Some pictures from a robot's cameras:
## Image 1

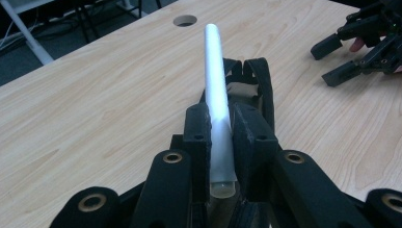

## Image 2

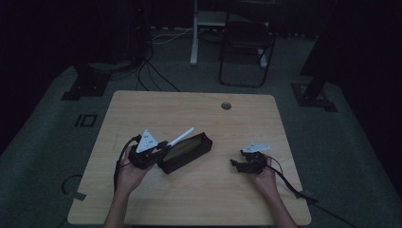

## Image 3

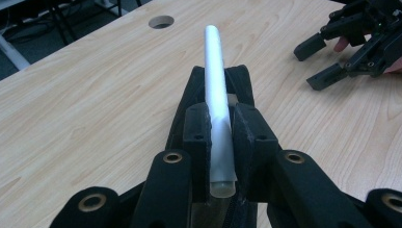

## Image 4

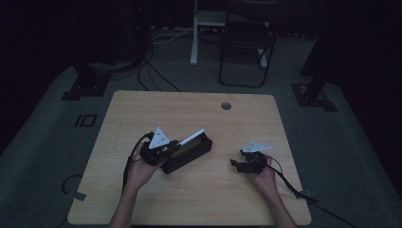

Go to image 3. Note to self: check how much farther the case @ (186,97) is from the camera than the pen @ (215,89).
7 cm
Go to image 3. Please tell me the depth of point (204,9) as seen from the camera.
45 cm
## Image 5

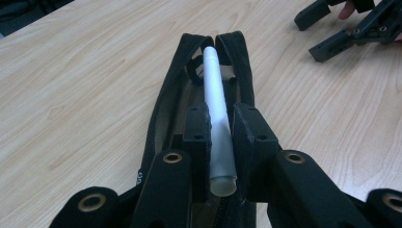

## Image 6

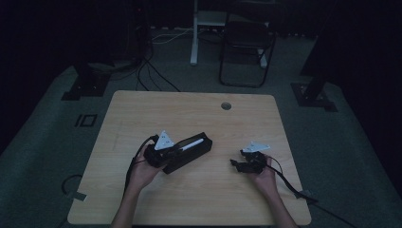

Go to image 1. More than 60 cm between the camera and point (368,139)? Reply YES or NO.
NO
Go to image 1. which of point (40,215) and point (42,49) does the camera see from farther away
Point (42,49)
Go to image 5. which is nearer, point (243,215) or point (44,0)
Point (243,215)
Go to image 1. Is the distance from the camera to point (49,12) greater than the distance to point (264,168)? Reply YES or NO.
YES
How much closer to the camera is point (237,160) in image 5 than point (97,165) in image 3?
16 cm
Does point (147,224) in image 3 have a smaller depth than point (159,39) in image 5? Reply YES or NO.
YES
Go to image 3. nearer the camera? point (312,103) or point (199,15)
Point (312,103)
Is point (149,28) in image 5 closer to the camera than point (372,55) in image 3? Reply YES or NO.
NO
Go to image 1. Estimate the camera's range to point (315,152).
25 cm
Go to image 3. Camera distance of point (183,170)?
7 cm
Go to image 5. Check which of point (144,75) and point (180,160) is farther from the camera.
Point (144,75)
